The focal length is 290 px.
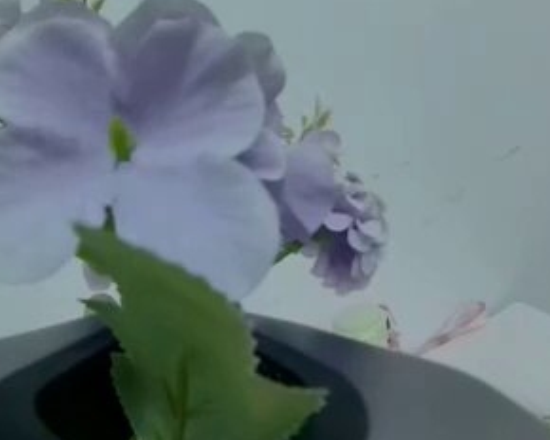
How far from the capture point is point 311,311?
0.48m

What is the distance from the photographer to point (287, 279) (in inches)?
18.49

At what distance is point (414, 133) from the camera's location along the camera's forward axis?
458mm

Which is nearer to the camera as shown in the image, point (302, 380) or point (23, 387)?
point (23, 387)

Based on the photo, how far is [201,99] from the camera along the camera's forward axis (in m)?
0.07

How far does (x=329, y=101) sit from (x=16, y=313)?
0.75 metres

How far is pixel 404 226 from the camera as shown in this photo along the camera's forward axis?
47.3 cm

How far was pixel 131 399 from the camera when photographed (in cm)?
7.2

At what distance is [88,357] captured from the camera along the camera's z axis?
63 millimetres

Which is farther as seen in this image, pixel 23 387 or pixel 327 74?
pixel 327 74

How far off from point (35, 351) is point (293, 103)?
45.0 cm

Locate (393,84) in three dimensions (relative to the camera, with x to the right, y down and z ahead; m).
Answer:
(0.204, -0.211, 0.447)

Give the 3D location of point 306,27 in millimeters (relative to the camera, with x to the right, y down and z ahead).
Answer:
(69, -313, 426)

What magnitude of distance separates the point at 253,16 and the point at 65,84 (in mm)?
472

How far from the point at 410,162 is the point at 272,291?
29.9 centimetres

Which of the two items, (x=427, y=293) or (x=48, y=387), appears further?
(x=427, y=293)

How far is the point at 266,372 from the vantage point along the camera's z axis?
0.08 m

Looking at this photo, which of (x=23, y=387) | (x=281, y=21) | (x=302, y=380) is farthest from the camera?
(x=281, y=21)

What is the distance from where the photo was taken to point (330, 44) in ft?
1.42

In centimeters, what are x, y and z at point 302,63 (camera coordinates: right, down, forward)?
(5.5, -24.8, 43.3)

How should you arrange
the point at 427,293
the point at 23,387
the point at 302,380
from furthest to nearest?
the point at 427,293, the point at 302,380, the point at 23,387

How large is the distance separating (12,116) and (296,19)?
495 mm

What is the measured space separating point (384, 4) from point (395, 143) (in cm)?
24.6
